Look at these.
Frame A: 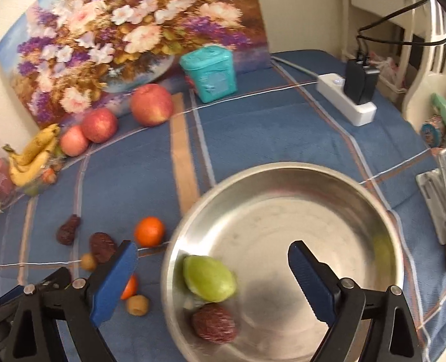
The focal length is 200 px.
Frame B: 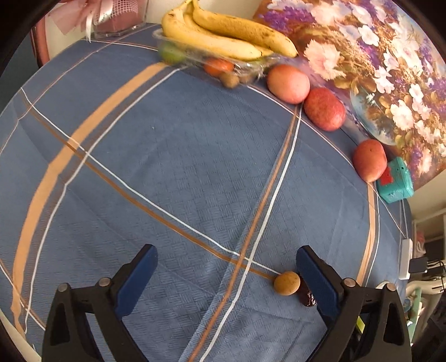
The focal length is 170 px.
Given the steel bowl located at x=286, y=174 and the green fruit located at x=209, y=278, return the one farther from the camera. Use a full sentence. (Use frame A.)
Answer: Seen from the camera, of the steel bowl located at x=286, y=174 and the green fruit located at x=209, y=278 the further one is the steel bowl.
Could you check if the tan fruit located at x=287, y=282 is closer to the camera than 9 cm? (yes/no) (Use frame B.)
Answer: No.
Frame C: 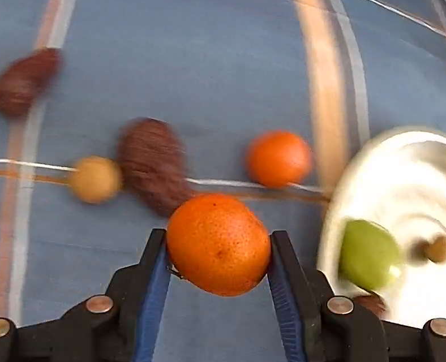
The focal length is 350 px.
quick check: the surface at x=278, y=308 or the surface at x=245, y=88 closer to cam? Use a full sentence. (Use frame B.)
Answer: Of the surface at x=278, y=308 and the surface at x=245, y=88, the shallower in depth is the surface at x=278, y=308.
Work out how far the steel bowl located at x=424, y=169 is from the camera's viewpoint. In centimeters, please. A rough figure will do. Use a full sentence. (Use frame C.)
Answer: The distance from the camera to the steel bowl located at x=424, y=169 is 25 cm.
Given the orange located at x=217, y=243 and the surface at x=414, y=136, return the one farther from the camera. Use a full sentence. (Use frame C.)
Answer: Between the orange located at x=217, y=243 and the surface at x=414, y=136, the greater distance from the camera belongs to the surface at x=414, y=136.
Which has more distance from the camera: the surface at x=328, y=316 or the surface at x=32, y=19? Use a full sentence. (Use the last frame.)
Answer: Seen from the camera, of the surface at x=32, y=19 and the surface at x=328, y=316 the further one is the surface at x=32, y=19.
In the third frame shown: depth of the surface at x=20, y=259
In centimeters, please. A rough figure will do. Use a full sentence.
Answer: The surface at x=20, y=259 appears at a camera distance of 17 cm.
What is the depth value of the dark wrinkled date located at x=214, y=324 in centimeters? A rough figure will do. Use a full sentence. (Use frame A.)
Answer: Seen from the camera, the dark wrinkled date located at x=214, y=324 lies at a depth of 13 cm.
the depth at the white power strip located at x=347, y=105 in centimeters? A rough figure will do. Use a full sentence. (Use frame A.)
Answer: The white power strip located at x=347, y=105 sits 25 cm from the camera.
